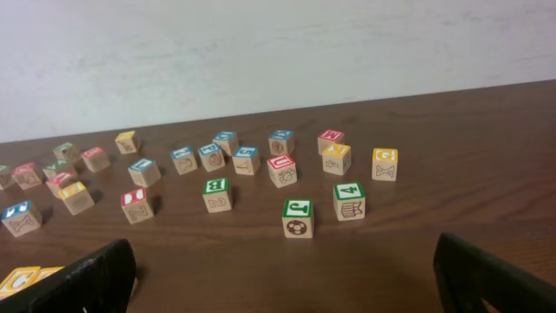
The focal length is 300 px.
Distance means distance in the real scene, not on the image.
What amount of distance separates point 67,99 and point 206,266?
0.551 meters

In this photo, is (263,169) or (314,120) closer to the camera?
(263,169)

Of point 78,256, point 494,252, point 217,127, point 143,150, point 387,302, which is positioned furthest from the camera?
point 217,127

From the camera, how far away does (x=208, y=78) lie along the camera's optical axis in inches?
23.37

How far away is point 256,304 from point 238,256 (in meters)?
0.058

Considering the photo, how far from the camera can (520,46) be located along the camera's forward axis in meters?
0.549

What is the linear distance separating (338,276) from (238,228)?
0.416 feet

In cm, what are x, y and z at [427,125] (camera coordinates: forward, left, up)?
(49.0, -24.9, 5.2)

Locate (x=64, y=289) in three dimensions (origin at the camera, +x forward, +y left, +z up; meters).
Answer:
(0.065, 0.048, -0.030)

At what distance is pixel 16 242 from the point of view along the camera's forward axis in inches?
14.83

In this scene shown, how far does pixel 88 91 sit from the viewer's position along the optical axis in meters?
0.617

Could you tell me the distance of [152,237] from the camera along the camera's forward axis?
1.151ft

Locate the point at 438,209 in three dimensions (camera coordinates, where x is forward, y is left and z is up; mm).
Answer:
(327, -179, -59)

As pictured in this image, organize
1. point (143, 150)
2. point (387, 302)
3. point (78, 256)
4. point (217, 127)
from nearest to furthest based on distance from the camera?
1. point (387, 302)
2. point (78, 256)
3. point (143, 150)
4. point (217, 127)

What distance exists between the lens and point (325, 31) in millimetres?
544

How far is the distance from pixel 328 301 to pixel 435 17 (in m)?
0.523

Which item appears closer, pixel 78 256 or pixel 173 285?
pixel 173 285

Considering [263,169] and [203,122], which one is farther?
[203,122]

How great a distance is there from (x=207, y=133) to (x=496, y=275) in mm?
547

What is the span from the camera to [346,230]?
0.319 m

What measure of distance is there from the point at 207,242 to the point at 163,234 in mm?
61

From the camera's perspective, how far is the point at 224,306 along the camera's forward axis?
265 millimetres

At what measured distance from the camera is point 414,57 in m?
0.565
